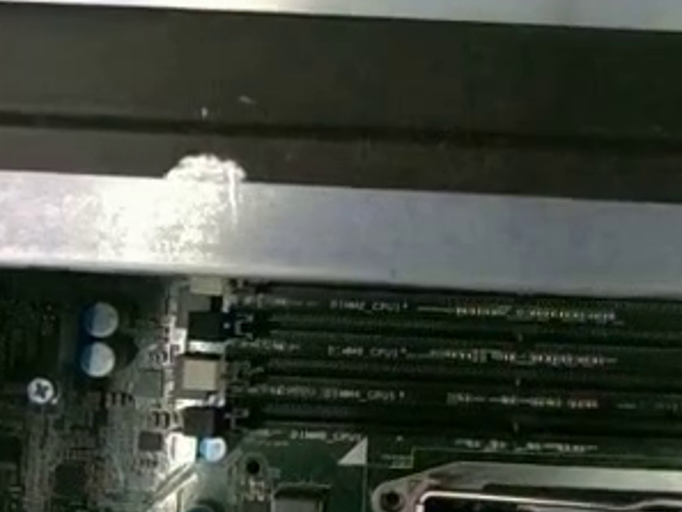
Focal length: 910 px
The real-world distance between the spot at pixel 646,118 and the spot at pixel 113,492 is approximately 19 centimetres.
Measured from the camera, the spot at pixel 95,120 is 7 centimetres away.
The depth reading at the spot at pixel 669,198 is 6 centimetres.
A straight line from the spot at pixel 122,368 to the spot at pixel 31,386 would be 2 centimetres long.
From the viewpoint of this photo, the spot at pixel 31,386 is 22 centimetres away.
